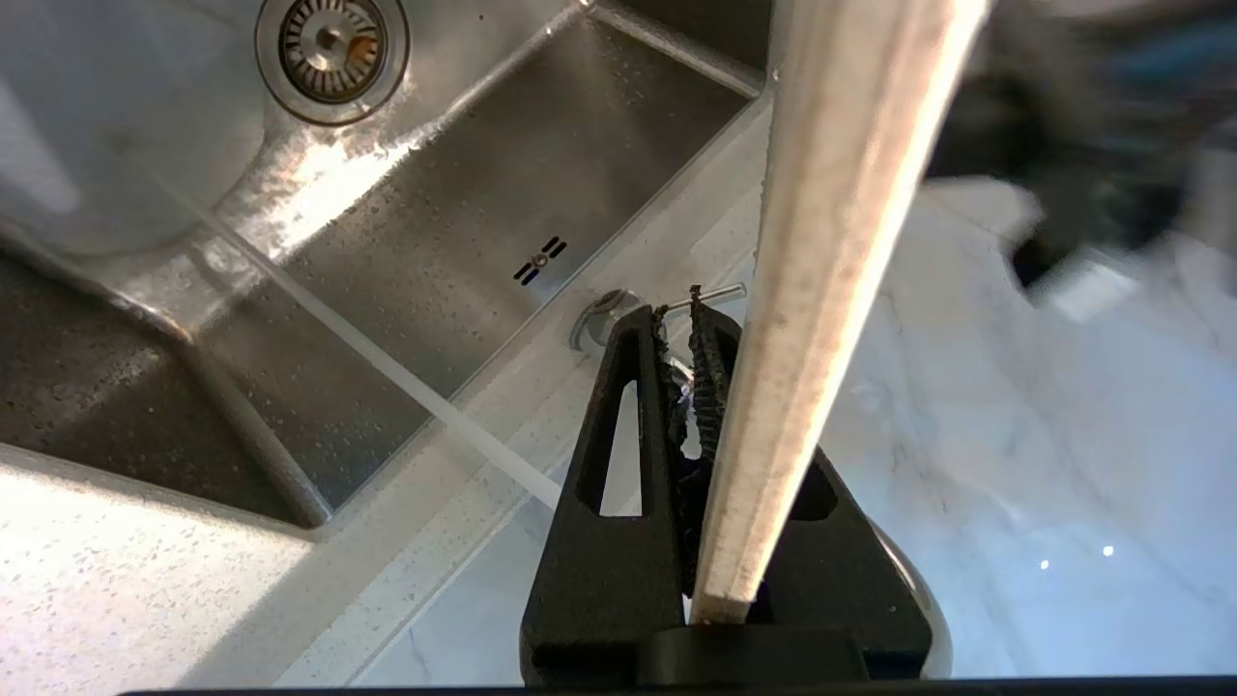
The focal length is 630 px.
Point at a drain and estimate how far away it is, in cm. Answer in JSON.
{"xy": [329, 42], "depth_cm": 42.7}
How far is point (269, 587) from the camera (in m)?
0.399
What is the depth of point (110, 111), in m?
0.357
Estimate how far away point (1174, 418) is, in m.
0.506
